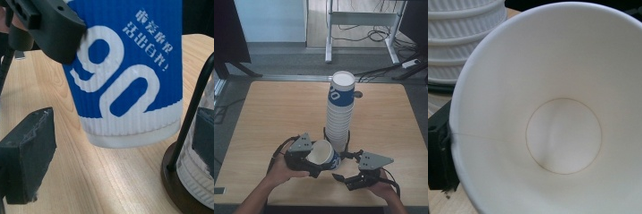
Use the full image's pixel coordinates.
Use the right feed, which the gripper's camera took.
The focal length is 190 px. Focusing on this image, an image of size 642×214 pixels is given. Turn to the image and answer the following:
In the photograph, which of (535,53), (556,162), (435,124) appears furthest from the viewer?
(556,162)

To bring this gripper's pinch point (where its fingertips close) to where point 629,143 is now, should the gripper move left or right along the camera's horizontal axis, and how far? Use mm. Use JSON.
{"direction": "right", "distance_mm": 30}

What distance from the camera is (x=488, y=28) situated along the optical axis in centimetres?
11.9

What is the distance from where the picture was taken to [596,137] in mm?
119

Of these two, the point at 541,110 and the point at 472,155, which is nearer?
the point at 472,155

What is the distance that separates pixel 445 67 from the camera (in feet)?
0.403

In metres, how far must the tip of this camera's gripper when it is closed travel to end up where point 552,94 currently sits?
0.017

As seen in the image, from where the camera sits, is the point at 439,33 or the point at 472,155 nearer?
the point at 472,155

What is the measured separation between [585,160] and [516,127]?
4.6 cm

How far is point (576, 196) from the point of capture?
0.090 m

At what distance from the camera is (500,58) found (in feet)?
0.282

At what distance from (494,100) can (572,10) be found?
0.052 m

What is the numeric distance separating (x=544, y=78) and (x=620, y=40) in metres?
0.044

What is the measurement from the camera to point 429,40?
10.8 cm

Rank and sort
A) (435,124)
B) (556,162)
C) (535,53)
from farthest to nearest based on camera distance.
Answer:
(556,162) > (535,53) > (435,124)

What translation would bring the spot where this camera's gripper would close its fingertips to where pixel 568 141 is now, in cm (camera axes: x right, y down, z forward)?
(0.7, 2.0, 1.3)

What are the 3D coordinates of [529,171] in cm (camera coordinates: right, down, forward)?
(-0.3, 3.5, 10.4)

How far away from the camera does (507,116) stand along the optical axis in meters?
0.104

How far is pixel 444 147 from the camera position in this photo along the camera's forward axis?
71 mm

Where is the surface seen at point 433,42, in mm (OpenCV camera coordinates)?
(-55, -36, 108)

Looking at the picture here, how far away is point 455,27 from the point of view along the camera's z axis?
0.106 m

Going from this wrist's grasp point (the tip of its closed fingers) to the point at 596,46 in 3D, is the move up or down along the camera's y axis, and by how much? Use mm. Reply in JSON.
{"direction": "up", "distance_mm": 30}

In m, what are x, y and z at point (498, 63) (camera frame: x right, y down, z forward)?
(-0.016, -0.019, 0.086)

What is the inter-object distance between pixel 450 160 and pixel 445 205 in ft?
0.525

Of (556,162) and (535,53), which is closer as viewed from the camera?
(535,53)

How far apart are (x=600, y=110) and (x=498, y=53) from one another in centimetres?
6.6
